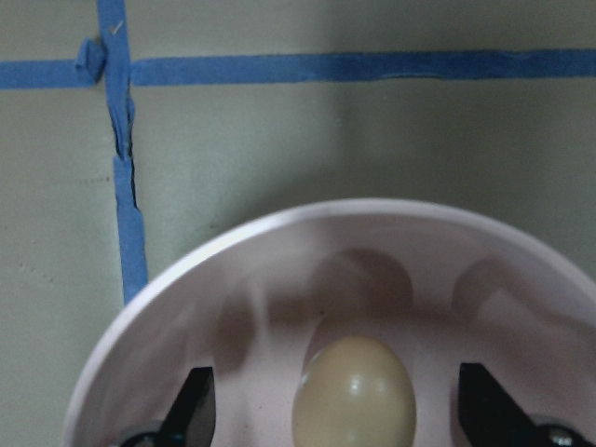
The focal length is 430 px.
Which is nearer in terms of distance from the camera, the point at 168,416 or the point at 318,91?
the point at 168,416

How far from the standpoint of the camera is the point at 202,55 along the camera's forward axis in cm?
15.5

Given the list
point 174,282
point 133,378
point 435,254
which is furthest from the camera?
point 435,254

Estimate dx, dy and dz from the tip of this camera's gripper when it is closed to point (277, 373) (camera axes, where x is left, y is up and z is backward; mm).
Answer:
(22, 0, -7)

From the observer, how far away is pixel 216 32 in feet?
0.504

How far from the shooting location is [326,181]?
163 mm

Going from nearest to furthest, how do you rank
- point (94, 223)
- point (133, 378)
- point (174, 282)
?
point (174, 282), point (133, 378), point (94, 223)

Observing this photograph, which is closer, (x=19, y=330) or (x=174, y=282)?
(x=174, y=282)

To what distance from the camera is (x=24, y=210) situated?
16.3 centimetres

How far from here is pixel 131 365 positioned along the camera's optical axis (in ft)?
0.380

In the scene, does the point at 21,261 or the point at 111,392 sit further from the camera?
the point at 21,261

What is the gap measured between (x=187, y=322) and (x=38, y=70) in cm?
10.6

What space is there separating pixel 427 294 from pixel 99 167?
13.0 cm

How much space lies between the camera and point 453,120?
0.160 metres

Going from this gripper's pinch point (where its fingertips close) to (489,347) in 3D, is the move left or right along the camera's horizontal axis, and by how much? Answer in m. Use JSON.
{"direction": "right", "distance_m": 0.054}

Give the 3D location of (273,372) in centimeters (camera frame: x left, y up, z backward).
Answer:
(1.1, -5.7, -16.7)

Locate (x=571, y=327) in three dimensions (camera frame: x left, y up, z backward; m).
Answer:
(-0.070, -0.026, -0.111)

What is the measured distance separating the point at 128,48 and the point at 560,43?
15.6cm

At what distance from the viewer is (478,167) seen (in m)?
0.163

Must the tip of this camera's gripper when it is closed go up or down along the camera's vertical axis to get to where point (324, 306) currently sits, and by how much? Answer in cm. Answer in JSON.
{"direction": "up", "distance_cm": 2.7}

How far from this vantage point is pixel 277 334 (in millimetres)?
164

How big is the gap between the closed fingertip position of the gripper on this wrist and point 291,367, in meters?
0.018

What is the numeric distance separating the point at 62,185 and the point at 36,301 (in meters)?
0.048

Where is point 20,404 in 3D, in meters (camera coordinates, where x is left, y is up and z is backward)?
(0.115, -0.074, -0.177)

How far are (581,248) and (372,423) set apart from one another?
0.107 metres

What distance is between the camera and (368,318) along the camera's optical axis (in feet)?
0.540

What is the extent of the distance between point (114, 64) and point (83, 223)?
0.196ft
